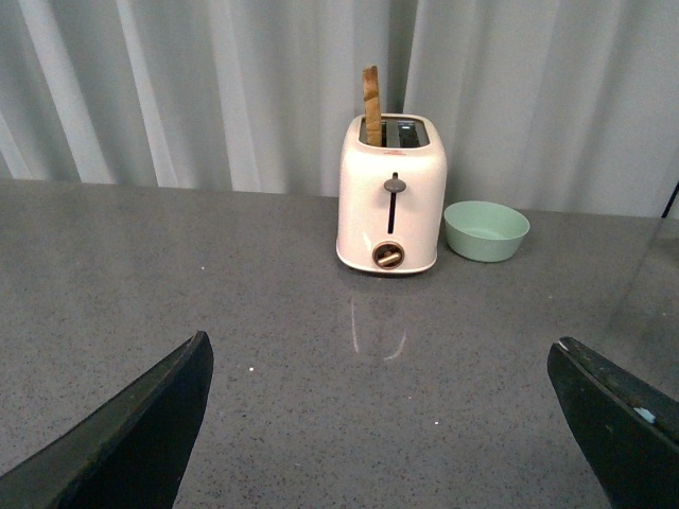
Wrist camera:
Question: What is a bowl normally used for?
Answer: A bowl is normally used for holding food or liquids.

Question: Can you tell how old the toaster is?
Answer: No, I can't tell the toaster's age from what I see.

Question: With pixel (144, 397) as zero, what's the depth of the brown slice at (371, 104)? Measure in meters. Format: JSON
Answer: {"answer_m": 0.448}

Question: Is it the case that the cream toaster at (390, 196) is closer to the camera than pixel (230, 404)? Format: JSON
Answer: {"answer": false}

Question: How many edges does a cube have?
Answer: A cube has twelve edges.

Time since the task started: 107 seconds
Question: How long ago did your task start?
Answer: 107 seconds ago

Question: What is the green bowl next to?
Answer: The cream toaster

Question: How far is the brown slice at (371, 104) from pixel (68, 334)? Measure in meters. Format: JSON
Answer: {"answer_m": 0.440}

